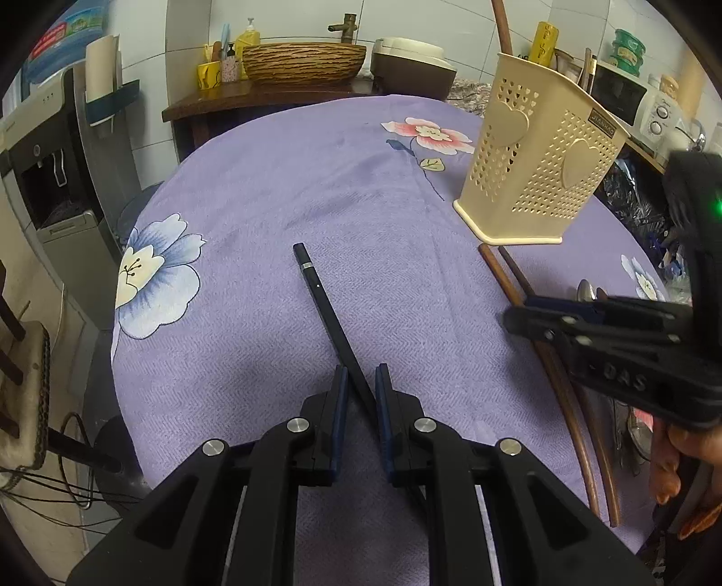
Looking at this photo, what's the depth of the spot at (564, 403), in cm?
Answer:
13.3cm from the camera.
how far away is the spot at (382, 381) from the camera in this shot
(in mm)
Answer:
I'd say 105mm.
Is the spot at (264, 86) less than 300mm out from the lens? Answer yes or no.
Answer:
No
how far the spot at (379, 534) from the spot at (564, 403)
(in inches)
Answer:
Roughly 5.3in.
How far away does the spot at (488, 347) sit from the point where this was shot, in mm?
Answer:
I'd say 152mm.
